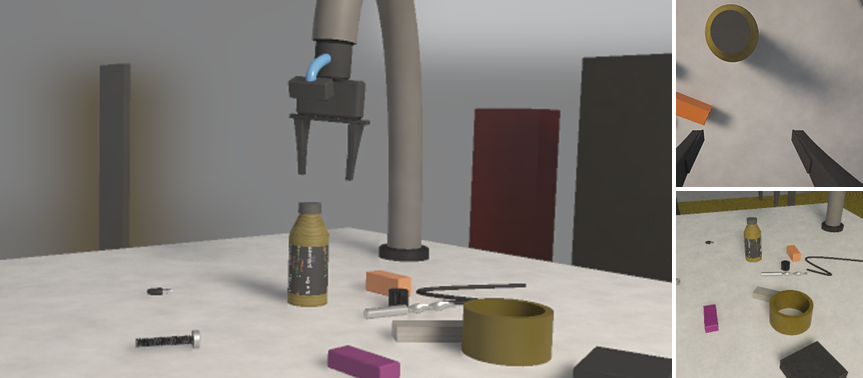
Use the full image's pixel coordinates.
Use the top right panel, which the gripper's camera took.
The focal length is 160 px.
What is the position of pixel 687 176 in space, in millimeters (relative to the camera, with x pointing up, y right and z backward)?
(-167, -164, -301)

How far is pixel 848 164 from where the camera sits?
36.3 cm

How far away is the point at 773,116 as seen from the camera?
0.976 feet

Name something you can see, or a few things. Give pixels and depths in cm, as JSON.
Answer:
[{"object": "block", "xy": [688, 107], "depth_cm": 23.5}, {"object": "bottle", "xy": [731, 33], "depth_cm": 12.3}]

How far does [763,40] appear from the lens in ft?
0.840

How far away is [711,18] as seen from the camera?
146 mm

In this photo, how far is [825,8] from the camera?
0.857ft

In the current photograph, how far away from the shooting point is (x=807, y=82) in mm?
290

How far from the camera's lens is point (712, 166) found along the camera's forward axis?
12.01 inches

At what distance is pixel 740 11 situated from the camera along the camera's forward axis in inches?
5.80

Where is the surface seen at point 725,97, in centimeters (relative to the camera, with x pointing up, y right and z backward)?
(-0.7, -7.5, -27.0)
